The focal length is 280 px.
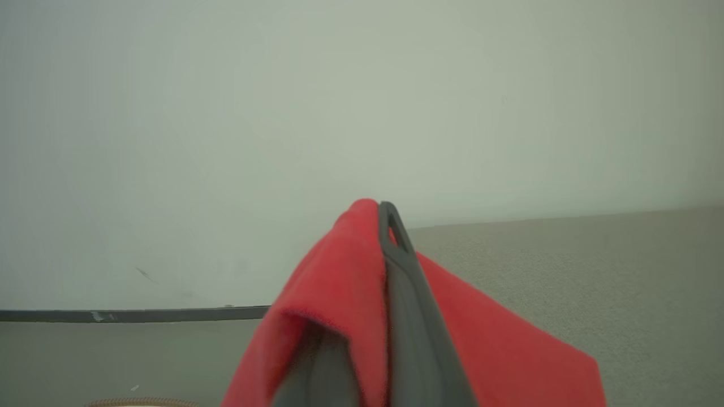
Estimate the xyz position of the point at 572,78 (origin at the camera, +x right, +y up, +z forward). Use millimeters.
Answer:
(364, 212, 475)

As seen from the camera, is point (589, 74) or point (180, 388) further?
point (180, 388)

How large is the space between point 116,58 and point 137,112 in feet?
0.304

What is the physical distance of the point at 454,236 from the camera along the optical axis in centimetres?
48.6

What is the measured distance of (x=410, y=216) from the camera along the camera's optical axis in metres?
0.610

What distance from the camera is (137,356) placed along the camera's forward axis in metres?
0.660

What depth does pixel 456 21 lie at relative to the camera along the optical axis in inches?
17.20

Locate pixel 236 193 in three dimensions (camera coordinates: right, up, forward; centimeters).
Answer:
(-26.5, 1.4, 58.7)

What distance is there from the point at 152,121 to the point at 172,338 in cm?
55.1

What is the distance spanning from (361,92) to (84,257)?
78.6 cm

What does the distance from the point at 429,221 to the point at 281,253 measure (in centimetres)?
34.7

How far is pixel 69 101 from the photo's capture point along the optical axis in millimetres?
495

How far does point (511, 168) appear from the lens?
556 millimetres

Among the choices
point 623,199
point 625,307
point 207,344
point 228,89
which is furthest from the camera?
point 207,344

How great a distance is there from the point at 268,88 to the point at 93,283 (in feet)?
2.351

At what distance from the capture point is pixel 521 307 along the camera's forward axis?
32.3cm

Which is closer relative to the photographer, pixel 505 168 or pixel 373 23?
pixel 373 23

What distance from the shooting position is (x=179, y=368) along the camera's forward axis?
2.078 ft

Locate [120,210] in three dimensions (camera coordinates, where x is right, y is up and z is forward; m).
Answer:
(-0.540, -0.022, 0.606)

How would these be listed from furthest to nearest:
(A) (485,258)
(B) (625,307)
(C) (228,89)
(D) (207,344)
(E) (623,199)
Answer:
(D) (207,344), (E) (623,199), (C) (228,89), (A) (485,258), (B) (625,307)

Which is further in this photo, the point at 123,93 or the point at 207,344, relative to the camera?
the point at 207,344

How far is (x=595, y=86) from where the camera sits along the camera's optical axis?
18.93 inches

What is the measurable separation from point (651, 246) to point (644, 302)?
0.159 metres
